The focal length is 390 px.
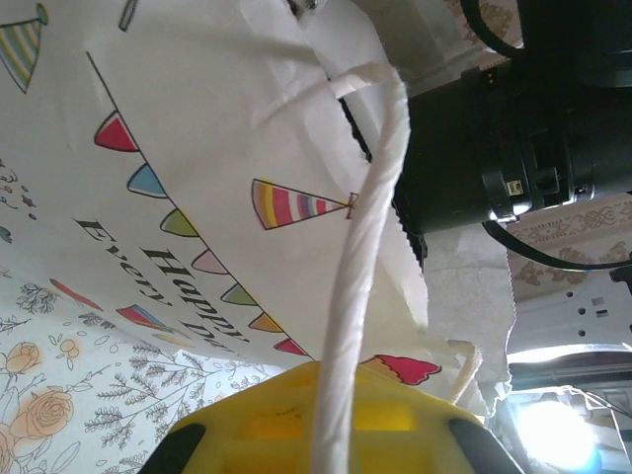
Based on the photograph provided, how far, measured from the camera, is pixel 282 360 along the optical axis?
0.532ft

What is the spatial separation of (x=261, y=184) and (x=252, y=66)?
0.086 feet

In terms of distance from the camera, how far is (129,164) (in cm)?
9.6

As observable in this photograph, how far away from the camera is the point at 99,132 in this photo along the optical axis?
0.303 feet

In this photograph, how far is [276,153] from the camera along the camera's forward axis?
0.281 feet

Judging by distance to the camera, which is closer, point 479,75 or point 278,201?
point 278,201

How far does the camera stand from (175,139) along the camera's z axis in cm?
8.9

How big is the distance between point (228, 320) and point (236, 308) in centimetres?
1.2

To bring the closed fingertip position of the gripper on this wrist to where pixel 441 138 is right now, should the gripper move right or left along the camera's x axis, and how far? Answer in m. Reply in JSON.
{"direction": "right", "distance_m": 0.042}

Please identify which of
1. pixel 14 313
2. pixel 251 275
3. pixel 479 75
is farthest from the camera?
pixel 14 313

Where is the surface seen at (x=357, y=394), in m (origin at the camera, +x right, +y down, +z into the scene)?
(0.007, 0.030, 0.073)

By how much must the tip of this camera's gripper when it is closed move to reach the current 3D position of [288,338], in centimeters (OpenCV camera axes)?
(-1.3, 0.2, 4.6)

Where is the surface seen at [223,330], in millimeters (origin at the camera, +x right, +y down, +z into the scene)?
(-38, 37, 151)

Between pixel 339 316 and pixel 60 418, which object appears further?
pixel 60 418

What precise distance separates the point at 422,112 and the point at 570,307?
30.0 cm

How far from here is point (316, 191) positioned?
9.0cm

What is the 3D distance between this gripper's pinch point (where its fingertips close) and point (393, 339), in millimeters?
34

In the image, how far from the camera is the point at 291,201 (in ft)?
0.31

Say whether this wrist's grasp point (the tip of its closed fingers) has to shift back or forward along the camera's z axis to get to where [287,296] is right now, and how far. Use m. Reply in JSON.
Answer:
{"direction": "forward", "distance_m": 0.027}

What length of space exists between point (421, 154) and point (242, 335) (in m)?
0.10

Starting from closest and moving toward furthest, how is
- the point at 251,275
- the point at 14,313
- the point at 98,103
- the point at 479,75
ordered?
the point at 98,103
the point at 251,275
the point at 479,75
the point at 14,313

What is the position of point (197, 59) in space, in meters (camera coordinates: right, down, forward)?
(-0.025, -0.036, 0.078)

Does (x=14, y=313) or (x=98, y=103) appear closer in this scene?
(x=98, y=103)

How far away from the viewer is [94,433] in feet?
0.86

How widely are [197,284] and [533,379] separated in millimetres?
783

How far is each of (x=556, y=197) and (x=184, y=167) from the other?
124 millimetres

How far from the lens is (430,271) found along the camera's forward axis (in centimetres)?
20.4
